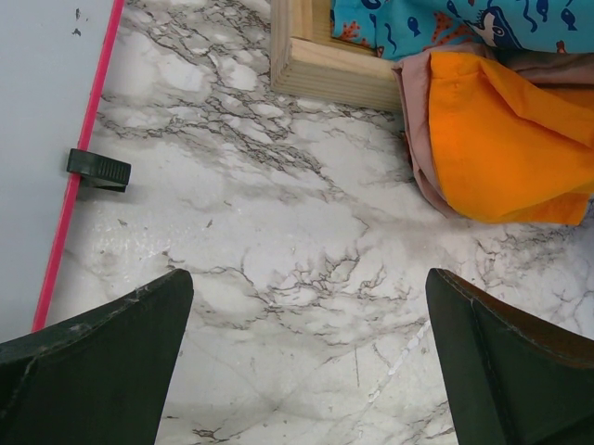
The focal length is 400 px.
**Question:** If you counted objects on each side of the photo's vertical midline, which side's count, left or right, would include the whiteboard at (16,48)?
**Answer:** left

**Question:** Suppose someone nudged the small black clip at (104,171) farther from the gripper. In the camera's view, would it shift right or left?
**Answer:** left

